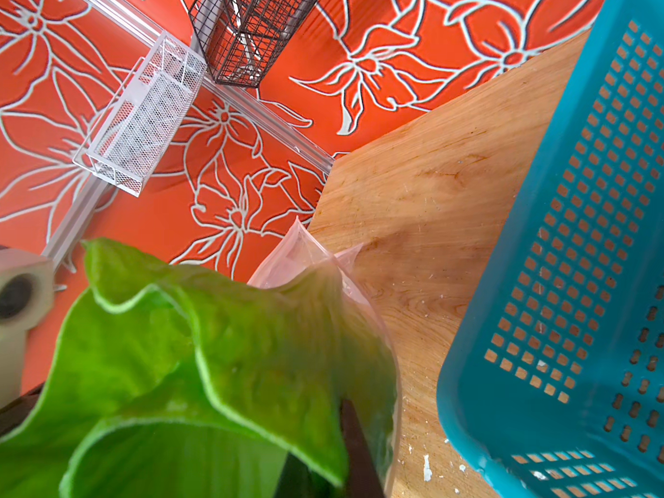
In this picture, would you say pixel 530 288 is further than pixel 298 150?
No

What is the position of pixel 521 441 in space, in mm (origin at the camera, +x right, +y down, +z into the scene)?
(111, 105, 196)

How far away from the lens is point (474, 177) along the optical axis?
42.0cm

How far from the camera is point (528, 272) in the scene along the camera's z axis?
0.727 feet

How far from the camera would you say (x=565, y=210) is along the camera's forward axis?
22.6 cm

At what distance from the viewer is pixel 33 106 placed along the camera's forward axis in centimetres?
57.2

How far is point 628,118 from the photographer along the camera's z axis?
23.5 centimetres

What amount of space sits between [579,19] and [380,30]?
25.5 centimetres

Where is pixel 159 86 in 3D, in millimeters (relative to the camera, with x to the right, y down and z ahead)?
(-309, -271, 566)

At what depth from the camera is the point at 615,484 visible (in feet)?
0.606

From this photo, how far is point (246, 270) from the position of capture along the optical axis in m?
0.767

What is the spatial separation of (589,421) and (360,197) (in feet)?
1.580

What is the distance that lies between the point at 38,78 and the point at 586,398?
886mm

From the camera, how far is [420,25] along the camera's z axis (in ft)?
1.512

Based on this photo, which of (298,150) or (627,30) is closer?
(627,30)

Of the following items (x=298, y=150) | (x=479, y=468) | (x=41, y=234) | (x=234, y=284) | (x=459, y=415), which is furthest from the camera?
(x=298, y=150)

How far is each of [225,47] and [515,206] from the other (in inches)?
24.86
